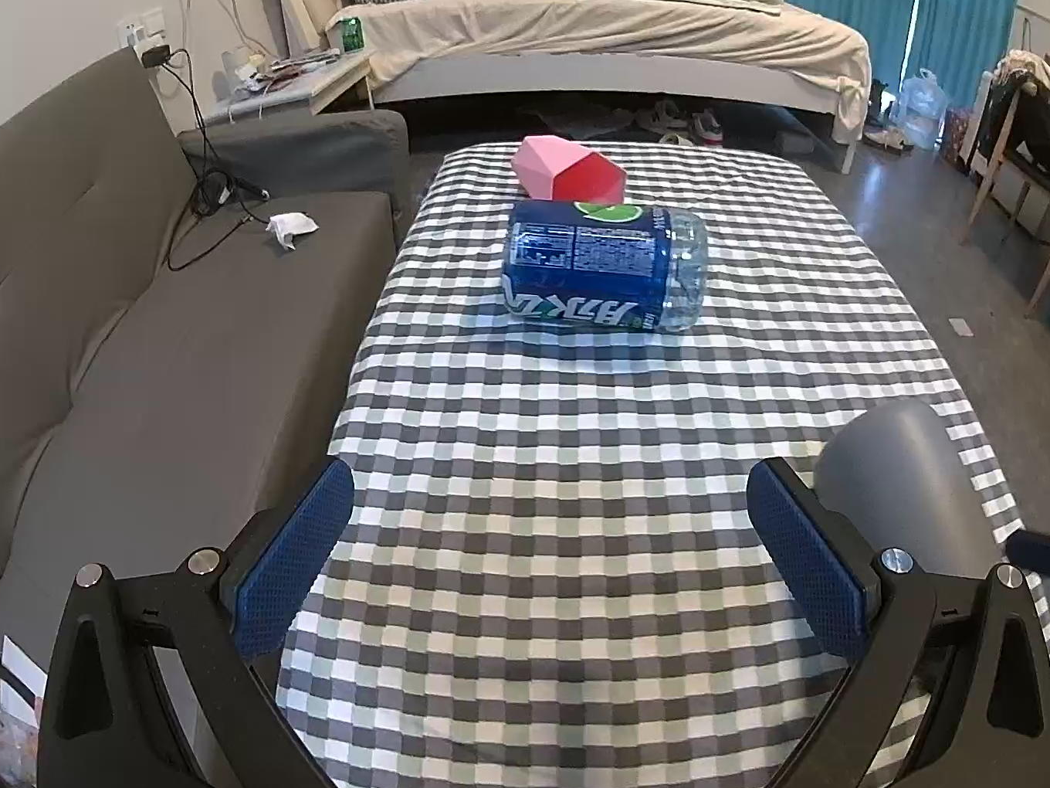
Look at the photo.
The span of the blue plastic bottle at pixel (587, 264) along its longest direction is 110 millimetres.
